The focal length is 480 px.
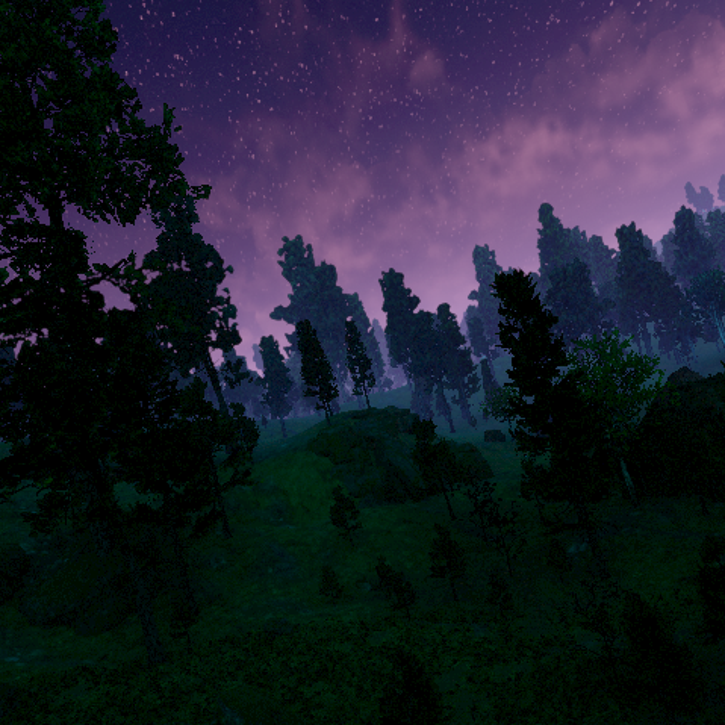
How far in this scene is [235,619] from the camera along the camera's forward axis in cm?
3650

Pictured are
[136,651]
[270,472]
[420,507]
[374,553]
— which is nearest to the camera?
[136,651]

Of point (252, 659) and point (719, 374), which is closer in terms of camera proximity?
point (252, 659)

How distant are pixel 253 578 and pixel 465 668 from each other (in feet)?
72.9

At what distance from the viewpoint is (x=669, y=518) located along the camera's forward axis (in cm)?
3982

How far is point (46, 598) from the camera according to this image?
36.8 m

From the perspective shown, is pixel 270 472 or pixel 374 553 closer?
pixel 374 553

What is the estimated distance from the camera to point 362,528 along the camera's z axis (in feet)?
167

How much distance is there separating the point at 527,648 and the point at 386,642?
29.6 ft

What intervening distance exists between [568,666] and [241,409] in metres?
51.2

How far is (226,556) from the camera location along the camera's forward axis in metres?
45.9

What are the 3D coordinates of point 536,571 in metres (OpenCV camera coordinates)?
(14.91, 18.00, 39.32)

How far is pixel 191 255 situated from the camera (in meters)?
77.4

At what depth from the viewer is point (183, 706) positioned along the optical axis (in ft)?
81.8

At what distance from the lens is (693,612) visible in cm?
2811

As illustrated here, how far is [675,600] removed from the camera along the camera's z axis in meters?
30.0

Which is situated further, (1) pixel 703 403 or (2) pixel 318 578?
(1) pixel 703 403

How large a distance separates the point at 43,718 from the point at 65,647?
9.81 meters

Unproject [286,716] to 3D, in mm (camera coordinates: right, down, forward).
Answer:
(-3366, 15912, 20634)

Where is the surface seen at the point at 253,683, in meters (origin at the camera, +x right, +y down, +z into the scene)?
(-6.17, 18.37, 26.52)

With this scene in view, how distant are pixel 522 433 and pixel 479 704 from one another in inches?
746

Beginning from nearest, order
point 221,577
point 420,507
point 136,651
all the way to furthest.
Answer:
point 136,651 → point 221,577 → point 420,507

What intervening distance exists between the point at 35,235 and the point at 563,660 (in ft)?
141
